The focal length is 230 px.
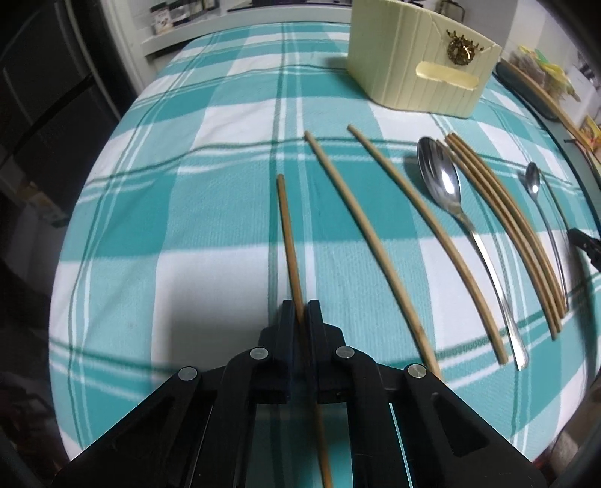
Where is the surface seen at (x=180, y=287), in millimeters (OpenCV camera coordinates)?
(-74, 24, 130)

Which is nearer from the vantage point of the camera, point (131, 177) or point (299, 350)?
point (299, 350)

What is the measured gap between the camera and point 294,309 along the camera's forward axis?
0.115m

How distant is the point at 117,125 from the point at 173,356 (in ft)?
1.054

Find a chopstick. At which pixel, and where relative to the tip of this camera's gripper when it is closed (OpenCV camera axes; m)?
[287, 240], offset (-0.006, -0.040, 0.012)

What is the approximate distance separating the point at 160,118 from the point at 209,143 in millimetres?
108

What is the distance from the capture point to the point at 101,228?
0.151 meters

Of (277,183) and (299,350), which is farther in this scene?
(277,183)

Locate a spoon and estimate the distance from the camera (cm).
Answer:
(443, 180), 14.3 cm

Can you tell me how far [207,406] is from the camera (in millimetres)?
64

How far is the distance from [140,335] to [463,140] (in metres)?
0.331

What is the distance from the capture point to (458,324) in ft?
0.383

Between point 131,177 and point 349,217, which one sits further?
point 131,177

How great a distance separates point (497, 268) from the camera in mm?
129

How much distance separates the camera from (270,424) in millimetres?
98

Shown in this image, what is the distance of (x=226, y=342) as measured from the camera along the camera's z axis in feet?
0.386

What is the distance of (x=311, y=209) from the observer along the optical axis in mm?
151

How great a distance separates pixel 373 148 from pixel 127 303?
0.220m

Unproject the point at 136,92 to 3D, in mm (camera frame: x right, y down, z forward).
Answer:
(-472, -454, 433)
